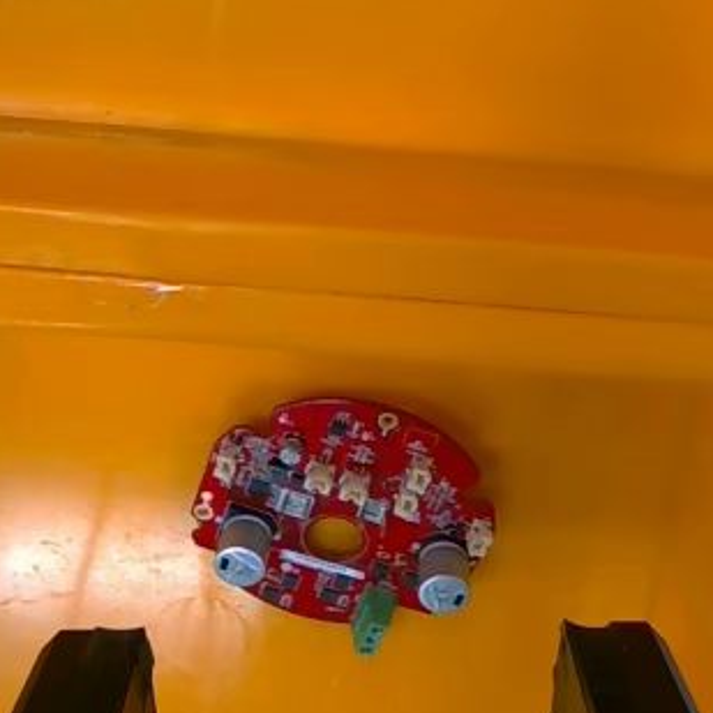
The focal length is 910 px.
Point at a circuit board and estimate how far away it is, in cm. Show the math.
Location: (388, 492)
Opposite edges: (207, 463), (482, 559)
Size in pixels = sqrt((482 - 207)^2 + (559 - 463)^2) = 291 px
True size: about 9.1 cm
Depth = focal length * true size / size in pixels = 910 * 9.1 / 291 = 28.5 cm
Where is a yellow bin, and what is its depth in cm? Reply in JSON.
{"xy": [554, 1], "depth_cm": 24.7}
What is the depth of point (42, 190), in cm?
20.9
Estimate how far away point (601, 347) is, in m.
0.21
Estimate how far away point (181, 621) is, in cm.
30.8
